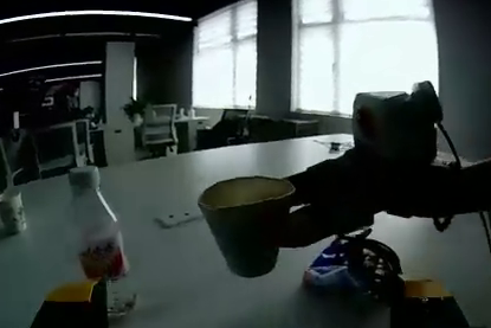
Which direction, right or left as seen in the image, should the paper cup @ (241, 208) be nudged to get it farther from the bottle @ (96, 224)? right
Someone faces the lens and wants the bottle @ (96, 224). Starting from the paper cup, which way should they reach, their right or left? right
